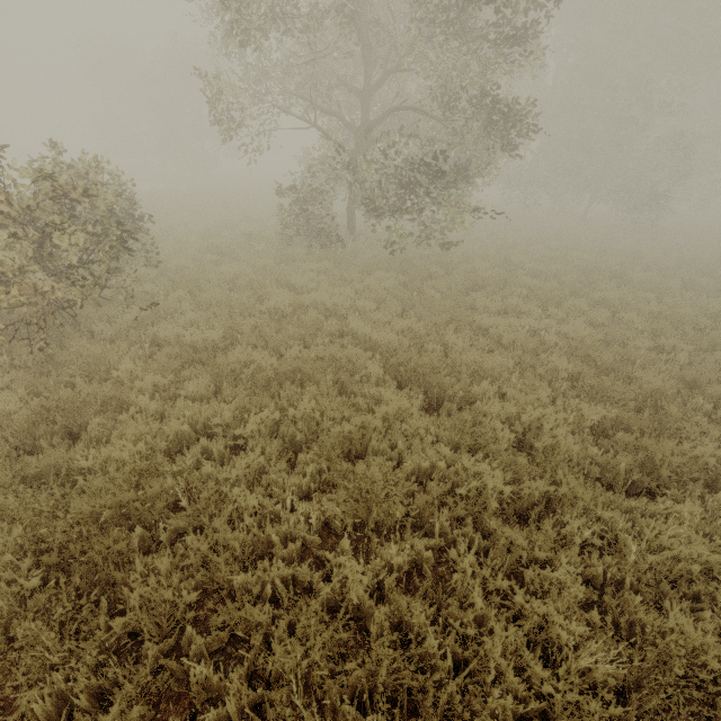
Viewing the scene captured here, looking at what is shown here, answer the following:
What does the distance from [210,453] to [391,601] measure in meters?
2.83

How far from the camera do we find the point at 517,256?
13859 millimetres

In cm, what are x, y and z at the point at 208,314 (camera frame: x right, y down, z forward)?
(-302, -91, 718)

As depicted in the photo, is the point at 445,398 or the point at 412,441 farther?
the point at 445,398

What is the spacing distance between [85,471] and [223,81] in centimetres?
1146

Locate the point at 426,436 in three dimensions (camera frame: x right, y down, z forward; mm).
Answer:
(942, 1087, 5152)

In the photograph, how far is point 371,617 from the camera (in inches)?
119

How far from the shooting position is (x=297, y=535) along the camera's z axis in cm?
357

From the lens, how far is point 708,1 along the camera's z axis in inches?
782

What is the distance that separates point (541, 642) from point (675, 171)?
32.1m

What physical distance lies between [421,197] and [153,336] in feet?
25.8

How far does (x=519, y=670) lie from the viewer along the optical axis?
2.88 metres

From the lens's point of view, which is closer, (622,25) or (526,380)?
(526,380)

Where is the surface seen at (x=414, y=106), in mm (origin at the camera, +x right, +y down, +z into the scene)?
(1770, -8401, 11922)

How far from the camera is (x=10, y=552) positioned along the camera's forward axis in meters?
3.05

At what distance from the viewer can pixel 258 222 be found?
1781 centimetres

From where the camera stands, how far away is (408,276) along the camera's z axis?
11.7m

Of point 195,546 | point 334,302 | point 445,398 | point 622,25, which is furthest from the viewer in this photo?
point 622,25

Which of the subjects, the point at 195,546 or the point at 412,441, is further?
the point at 412,441

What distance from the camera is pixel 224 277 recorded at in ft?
33.2

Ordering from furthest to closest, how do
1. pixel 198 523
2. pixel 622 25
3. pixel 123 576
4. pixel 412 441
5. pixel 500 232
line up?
pixel 622 25, pixel 500 232, pixel 412 441, pixel 198 523, pixel 123 576

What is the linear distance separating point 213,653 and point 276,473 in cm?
163
